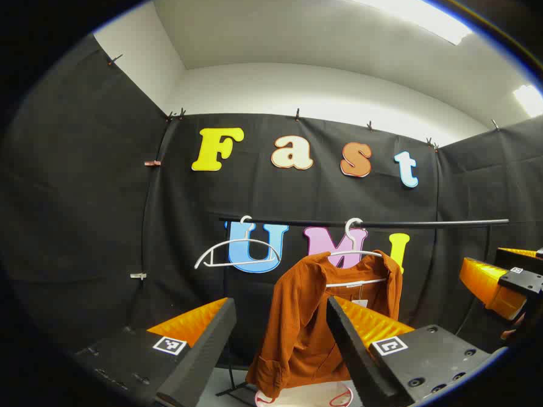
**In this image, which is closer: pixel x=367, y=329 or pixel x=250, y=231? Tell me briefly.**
Closer: pixel x=367, y=329

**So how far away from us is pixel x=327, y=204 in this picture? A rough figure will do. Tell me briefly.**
Roughly 1.02 metres.

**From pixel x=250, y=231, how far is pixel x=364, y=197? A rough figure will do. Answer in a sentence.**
That's roughly 0.67 metres.

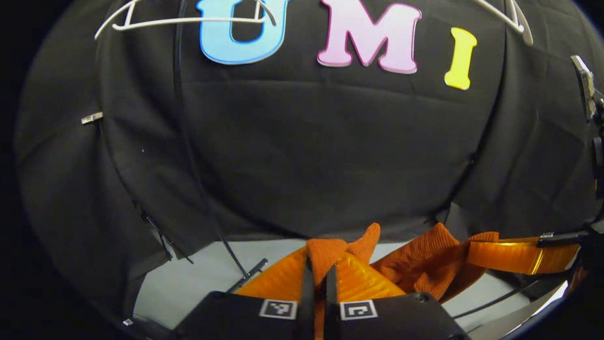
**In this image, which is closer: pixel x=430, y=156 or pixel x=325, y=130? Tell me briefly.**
Closer: pixel x=325, y=130

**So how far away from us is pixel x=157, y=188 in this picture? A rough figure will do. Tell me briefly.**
Roughly 0.80 metres.

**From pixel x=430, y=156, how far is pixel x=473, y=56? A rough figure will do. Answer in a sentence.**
That's roughly 0.53 metres.

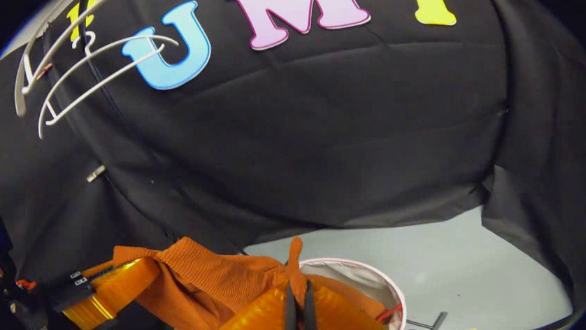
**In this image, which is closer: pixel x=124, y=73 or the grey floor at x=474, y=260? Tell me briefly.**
Closer: pixel x=124, y=73

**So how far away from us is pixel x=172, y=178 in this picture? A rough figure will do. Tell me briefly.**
Roughly 0.87 metres.

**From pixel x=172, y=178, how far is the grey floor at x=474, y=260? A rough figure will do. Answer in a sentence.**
That's roughly 1.52 metres.

